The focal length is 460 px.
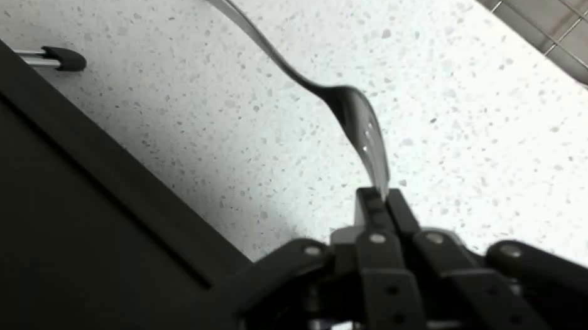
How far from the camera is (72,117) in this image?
21.8 cm

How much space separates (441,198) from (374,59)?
0.079 metres

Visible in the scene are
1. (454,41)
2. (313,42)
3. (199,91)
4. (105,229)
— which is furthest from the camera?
(199,91)

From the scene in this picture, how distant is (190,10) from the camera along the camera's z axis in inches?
10.35

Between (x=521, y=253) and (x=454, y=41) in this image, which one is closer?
(x=521, y=253)

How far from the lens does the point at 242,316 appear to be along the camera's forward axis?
95 mm

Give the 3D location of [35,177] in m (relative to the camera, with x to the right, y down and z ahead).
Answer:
(-0.098, 0.005, 0.176)

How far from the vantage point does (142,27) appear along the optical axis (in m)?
0.275

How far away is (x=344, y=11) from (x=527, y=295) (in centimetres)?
17.0

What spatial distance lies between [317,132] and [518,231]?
0.370ft

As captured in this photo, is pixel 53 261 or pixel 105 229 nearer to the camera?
pixel 53 261

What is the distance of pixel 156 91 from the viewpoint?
27.9cm

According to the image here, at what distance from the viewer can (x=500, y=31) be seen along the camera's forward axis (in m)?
0.215

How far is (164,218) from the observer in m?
0.197

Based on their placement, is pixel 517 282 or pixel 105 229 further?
pixel 105 229

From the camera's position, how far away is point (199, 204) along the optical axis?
0.283 meters

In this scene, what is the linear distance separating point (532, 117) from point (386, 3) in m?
0.088

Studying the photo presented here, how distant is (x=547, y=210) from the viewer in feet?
0.726

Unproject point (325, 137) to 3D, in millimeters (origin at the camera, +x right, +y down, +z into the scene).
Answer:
(17, -15, 250)

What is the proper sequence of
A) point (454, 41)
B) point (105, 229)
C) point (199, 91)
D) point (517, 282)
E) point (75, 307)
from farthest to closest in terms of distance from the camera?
point (199, 91), point (454, 41), point (105, 229), point (75, 307), point (517, 282)

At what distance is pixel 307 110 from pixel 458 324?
16.8cm

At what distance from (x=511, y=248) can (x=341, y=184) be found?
13.4 centimetres

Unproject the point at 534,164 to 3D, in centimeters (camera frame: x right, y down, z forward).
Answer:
(11.5, 0.0, 22.0)
